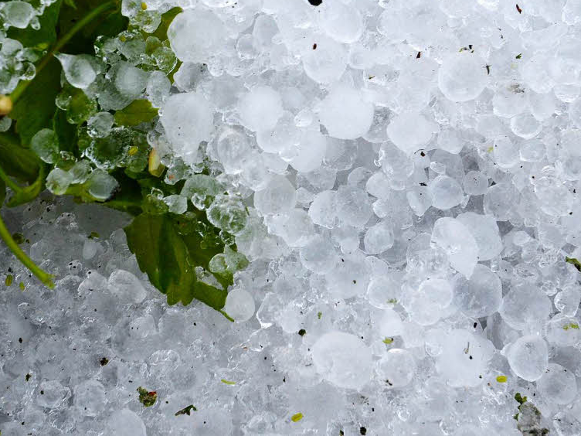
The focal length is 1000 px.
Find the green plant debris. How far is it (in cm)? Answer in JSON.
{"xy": [76, 140], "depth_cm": 19.5}
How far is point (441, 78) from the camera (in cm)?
20.2
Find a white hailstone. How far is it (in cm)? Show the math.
Location: (187, 122)
Opposite edges: (187, 93), (187, 157)
Size in pixels = 157 − 93 = 64 px
True size ≈ 1.2 cm
Distance = focal length × true size / size in pixels = 1000 × 1.2 / 64 = 18.8 cm
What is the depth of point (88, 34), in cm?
19.7
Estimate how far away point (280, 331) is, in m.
0.208
